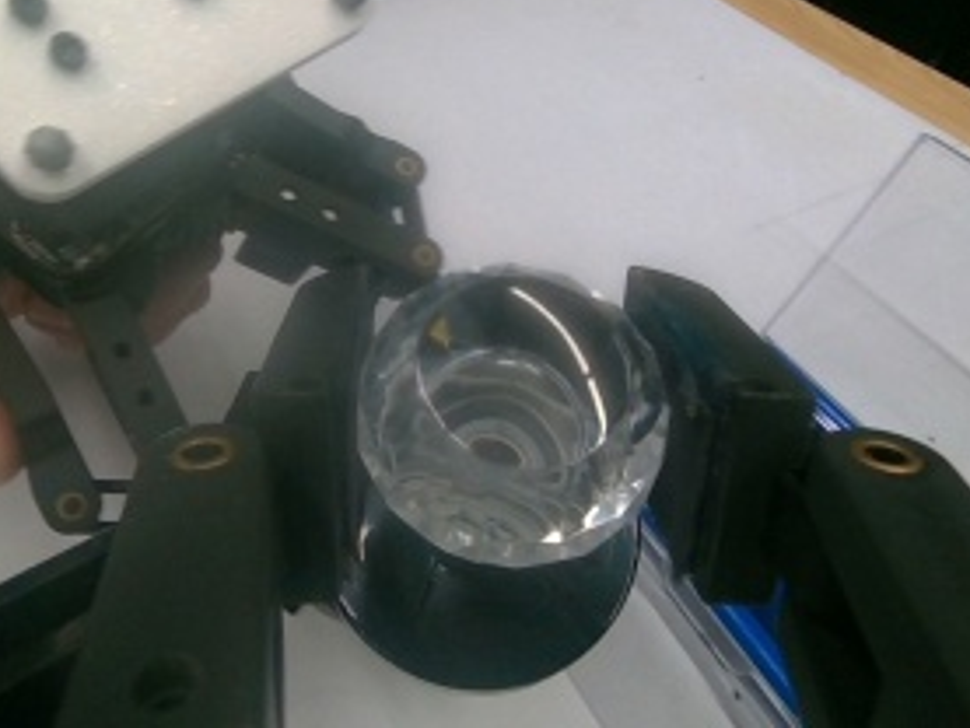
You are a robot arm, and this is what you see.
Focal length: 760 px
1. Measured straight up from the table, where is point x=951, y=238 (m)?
roughly 0.071 metres
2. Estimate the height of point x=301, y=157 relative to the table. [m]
roughly 0.109 metres
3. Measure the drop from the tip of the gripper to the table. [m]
roughly 0.128 metres
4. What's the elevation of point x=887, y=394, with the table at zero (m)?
roughly 0.000 metres
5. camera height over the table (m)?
roughly 0.214 metres
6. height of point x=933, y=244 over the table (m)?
roughly 0.067 metres
